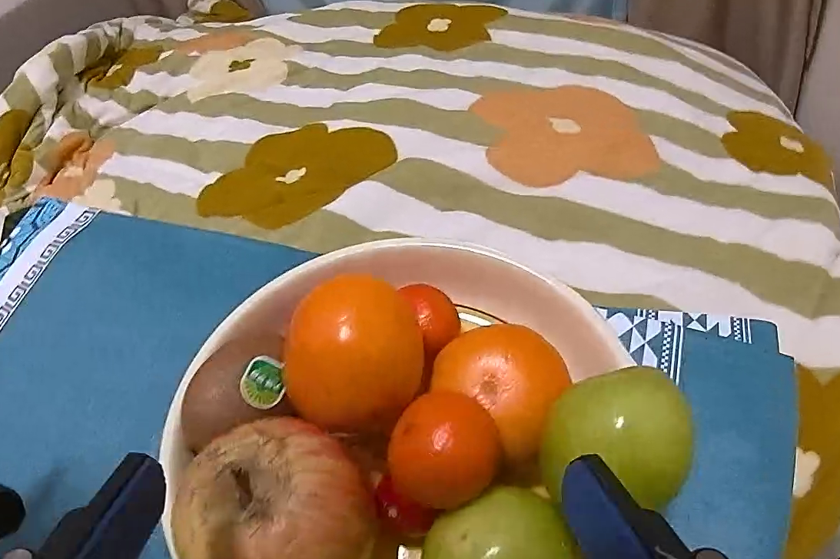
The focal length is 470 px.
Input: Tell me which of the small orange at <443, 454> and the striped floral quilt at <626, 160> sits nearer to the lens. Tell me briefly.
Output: the small orange
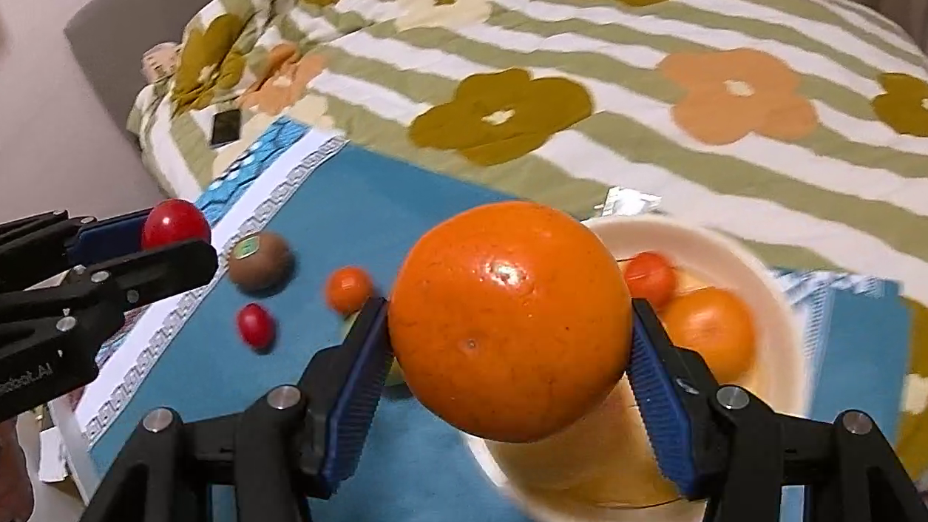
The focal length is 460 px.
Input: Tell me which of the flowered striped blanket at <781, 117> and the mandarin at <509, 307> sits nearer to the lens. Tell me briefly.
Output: the mandarin
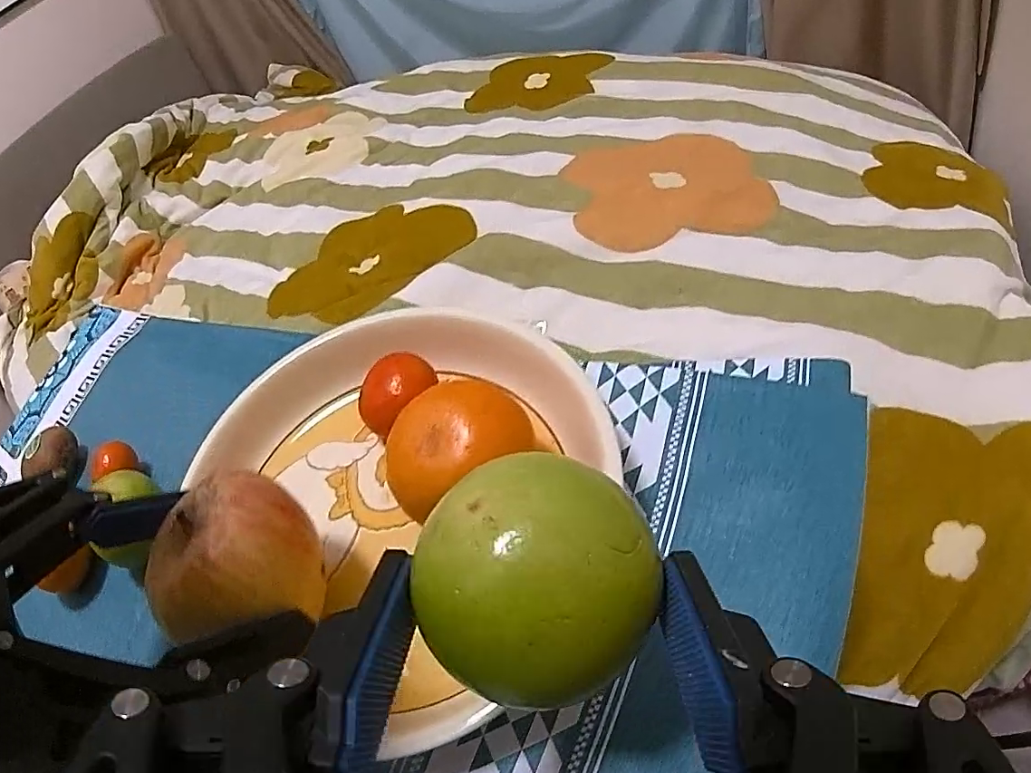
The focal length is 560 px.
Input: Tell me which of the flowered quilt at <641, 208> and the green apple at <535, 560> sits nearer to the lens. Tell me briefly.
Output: the green apple
